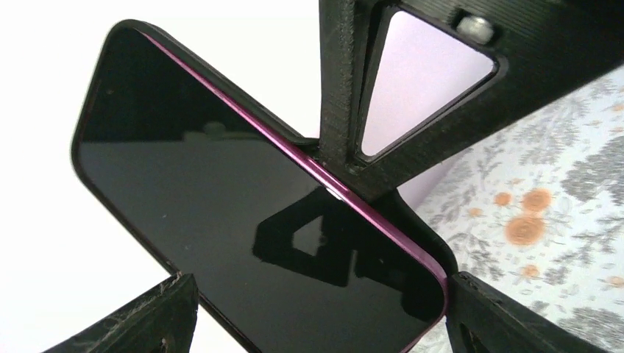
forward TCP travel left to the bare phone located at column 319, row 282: 1.4 cm
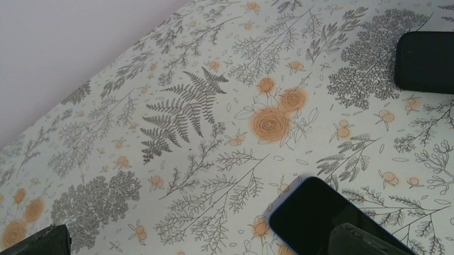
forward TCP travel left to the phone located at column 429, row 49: 24.4 cm
